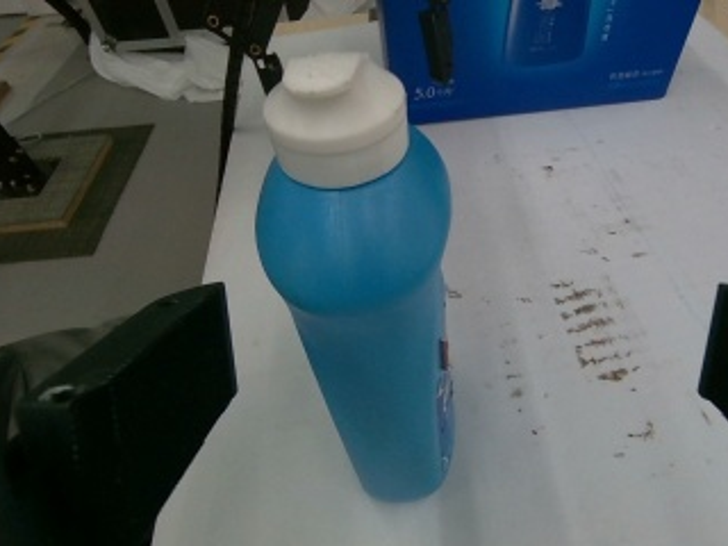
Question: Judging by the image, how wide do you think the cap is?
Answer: Somewhere near 30 mm.

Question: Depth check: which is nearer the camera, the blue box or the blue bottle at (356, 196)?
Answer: It's the blue bottle.

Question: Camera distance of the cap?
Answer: Somewhere near 103 mm.

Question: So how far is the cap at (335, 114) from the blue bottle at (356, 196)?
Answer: Best guess: 19 mm.

